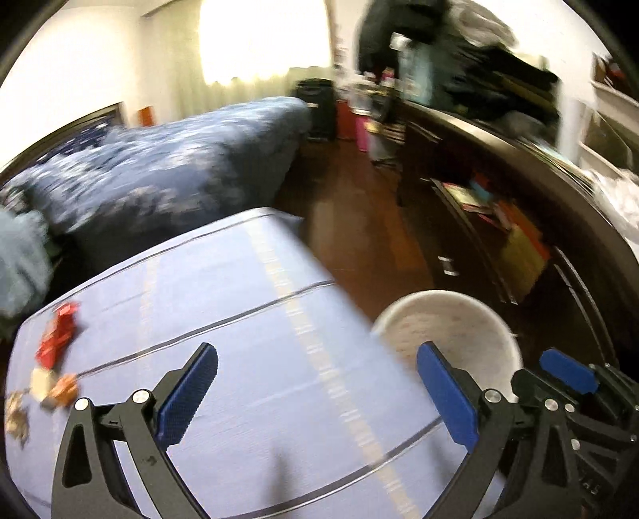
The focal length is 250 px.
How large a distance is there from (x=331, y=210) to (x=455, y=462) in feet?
4.364

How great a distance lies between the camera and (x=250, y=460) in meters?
0.127

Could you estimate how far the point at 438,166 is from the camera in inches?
29.43

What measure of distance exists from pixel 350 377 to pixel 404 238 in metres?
1.075

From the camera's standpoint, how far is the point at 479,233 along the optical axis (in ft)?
1.782

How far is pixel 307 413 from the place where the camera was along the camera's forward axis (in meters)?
0.154

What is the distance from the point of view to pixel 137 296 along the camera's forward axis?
9.54 inches

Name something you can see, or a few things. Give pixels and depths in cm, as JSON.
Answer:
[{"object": "bin", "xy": [479, 319], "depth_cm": 30.7}, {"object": "pale blue striped cloth", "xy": [248, 304], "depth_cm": 23.0}]

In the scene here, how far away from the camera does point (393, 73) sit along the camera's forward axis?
1.106m

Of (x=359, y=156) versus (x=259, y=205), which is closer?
(x=259, y=205)

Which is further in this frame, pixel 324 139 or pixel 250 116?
pixel 324 139

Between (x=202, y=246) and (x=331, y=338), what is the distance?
0.217 meters

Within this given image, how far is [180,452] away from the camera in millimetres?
125

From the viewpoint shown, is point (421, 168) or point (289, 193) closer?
point (421, 168)

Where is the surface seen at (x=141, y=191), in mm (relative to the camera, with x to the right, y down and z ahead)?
(-365, -176, 399)

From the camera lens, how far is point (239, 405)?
15.8 cm

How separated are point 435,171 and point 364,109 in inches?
60.64

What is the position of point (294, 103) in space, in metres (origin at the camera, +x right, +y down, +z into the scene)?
(-0.129, -1.082, 1.269)
